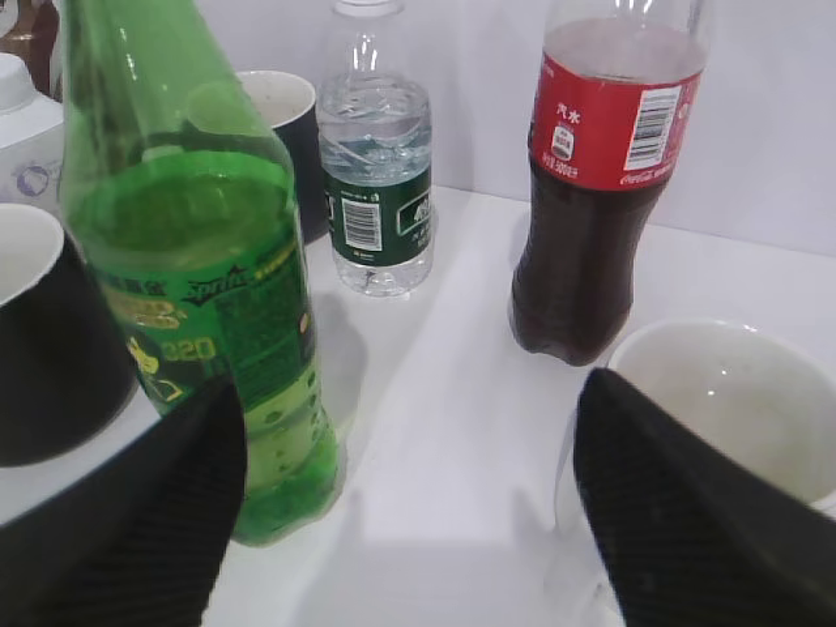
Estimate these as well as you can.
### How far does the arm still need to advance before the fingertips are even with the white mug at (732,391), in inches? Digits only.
3.6

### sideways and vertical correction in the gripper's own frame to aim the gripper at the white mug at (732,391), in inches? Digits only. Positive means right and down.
[+4.5, +2.2]

